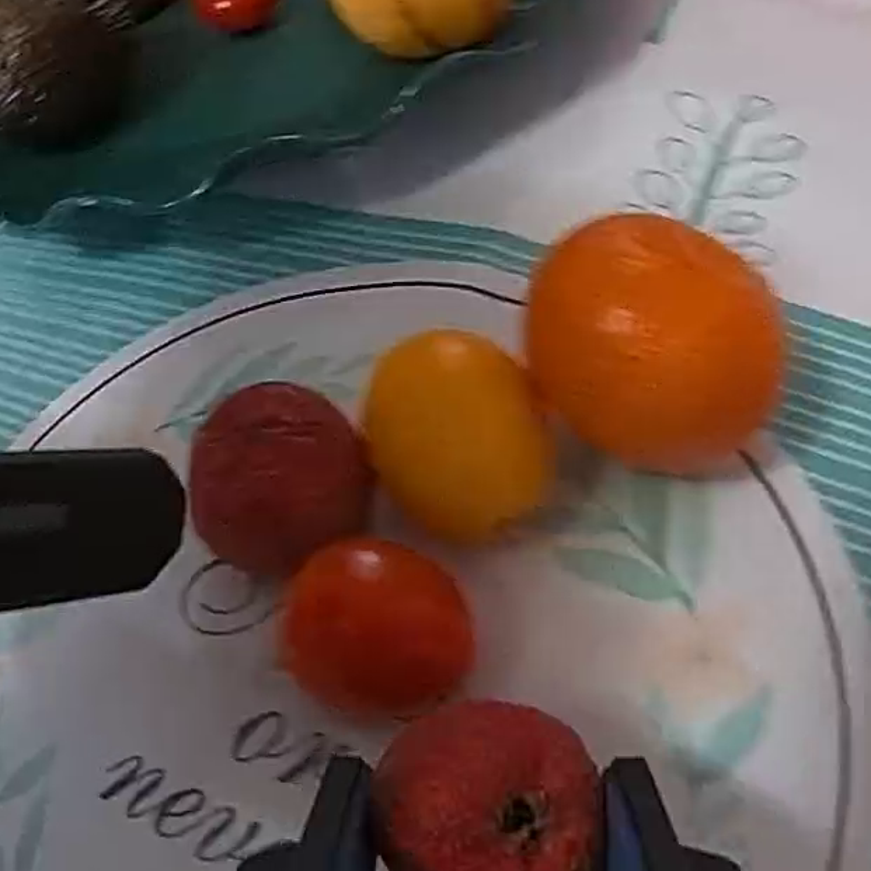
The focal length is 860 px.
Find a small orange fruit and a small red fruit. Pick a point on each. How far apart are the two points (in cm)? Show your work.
Small orange fruit: pixel (658, 342), depth: about 12.2 cm
Small red fruit: pixel (485, 793), depth: about 10.4 cm
Offset in the image plane: about 6.6 cm
Depth offset = 12.2 - 10.4 = 1.8 cm
Straight-line distance = sqrt(offset in the image plane^2 + depth offset^2) = sqrt(6.6^2 + 1.8^2) = 6.8 cm
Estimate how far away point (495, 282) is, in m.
0.18
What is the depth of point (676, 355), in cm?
12.2
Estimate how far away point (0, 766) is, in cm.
14.9
